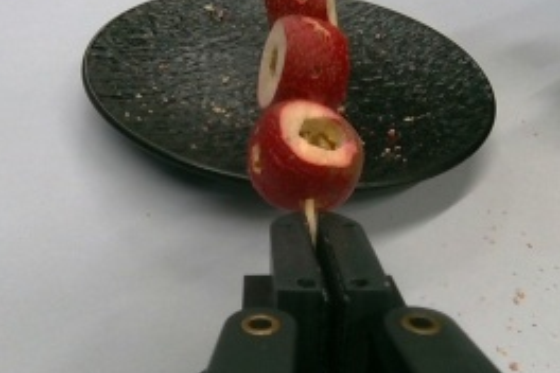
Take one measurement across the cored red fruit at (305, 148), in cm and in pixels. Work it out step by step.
Real span: about 2.3 cm
Opposite edges: (305, 100), (305, 200)
Span in the image = 200 - 100 = 100 px
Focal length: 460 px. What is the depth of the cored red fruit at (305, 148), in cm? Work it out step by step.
Depth = focal length * real span / span in the image = 460 * 2.3 / 100 = 10.6 cm
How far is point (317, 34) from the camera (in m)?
0.125
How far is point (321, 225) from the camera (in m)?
0.097
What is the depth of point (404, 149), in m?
0.204
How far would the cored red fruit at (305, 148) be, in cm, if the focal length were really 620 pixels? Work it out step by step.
Depth = focal length * real span / span in the image = 620 * 2.3 / 100 = 14.3 cm
